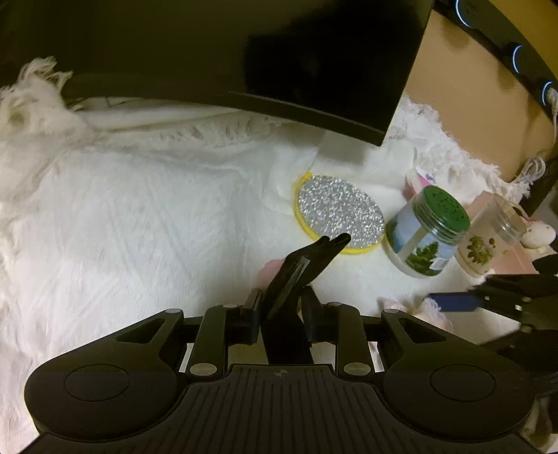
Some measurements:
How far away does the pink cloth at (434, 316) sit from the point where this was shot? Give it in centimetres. approx. 20.7 cm
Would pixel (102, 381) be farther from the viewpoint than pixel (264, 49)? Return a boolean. false
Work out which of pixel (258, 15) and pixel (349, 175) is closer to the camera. pixel (258, 15)
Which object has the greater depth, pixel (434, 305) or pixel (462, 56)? pixel (462, 56)
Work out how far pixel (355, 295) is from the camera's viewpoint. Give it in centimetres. approx. 23.3 cm
